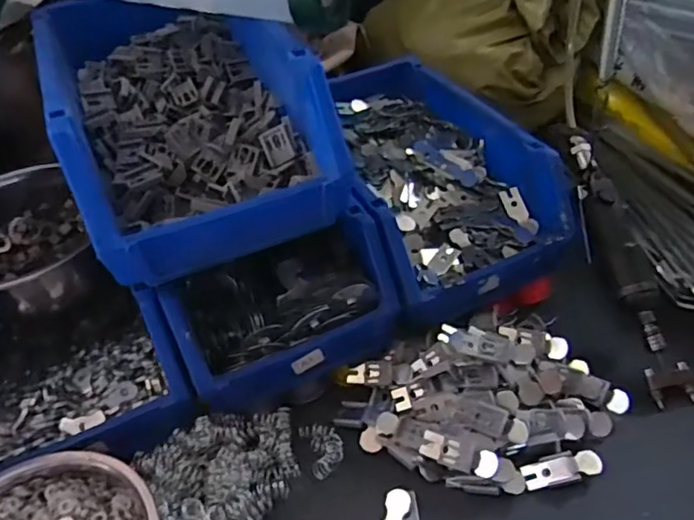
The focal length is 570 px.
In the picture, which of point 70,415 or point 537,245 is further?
point 537,245

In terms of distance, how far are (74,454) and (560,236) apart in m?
0.488

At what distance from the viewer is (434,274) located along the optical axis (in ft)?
1.844

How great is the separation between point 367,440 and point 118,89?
416 millimetres

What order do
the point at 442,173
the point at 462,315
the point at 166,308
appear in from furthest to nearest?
1. the point at 442,173
2. the point at 462,315
3. the point at 166,308

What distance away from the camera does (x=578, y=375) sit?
0.511 m

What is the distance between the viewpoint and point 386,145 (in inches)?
27.82

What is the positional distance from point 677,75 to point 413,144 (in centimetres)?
35.5

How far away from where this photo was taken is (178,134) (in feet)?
1.653

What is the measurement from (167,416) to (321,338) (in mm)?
148

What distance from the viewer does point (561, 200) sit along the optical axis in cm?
57.2

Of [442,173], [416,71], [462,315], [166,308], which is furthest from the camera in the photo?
[416,71]

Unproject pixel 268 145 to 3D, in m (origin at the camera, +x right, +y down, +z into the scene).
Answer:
(-0.066, -0.097, 0.489)

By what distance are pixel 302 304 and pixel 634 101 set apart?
575mm

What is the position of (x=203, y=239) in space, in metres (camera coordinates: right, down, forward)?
(-0.108, -0.015, 0.436)

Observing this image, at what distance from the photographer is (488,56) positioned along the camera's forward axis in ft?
2.495

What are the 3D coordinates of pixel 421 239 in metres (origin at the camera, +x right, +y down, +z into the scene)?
(0.077, -0.021, 0.595)

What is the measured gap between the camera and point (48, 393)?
525mm

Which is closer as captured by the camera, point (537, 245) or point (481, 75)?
point (537, 245)

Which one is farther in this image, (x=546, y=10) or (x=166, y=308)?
(x=546, y=10)

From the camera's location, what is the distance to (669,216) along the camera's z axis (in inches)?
25.93

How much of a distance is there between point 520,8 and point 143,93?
0.533 meters

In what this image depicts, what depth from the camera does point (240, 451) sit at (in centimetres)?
49.3
